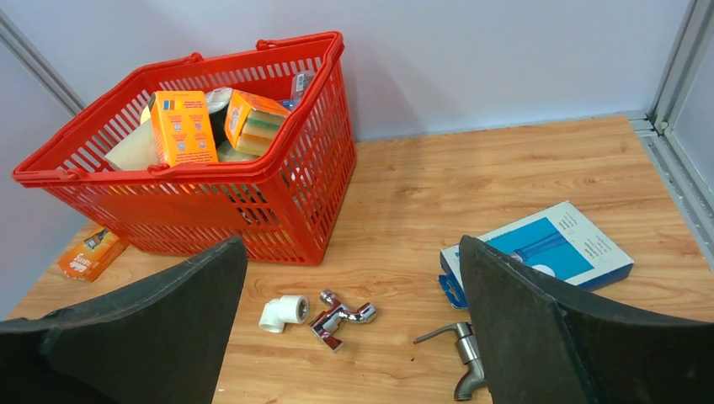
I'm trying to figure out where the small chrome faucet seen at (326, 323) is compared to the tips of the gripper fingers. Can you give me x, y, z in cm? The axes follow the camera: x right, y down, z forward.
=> [-2.9, 14.1, 31.5]
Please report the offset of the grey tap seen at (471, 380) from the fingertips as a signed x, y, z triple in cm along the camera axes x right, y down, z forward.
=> [13.1, 17.3, 23.0]
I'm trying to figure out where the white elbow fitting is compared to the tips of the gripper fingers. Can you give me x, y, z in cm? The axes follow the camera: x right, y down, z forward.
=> [-8.3, 12.8, 33.3]
